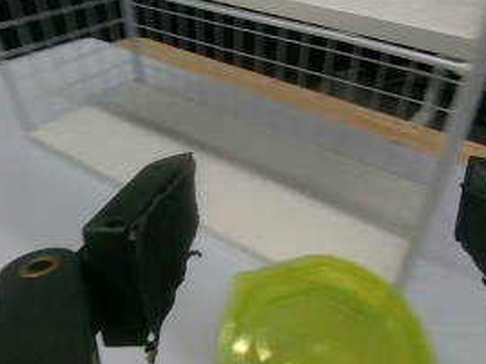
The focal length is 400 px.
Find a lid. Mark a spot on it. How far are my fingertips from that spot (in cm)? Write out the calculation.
Where the fingertips would meet: at (318, 185), depth ≈ 11.2 cm
Lid: at (325, 321), depth ≈ 20.9 cm
Forward = object depth - fingertip depth = 20.9 - 11.2 = 9.7 cm
Right of the fingertips ≈ 1.1 cm
Down from the fingertips ≈ 7.8 cm
Distance = sqrt(forward^2 + right^2 + down^2) = sqrt(9.7^2 + 1.1^2 + 7.8^2) = 12.5 cm
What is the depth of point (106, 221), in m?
0.068
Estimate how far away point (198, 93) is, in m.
0.538
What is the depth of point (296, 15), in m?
0.191
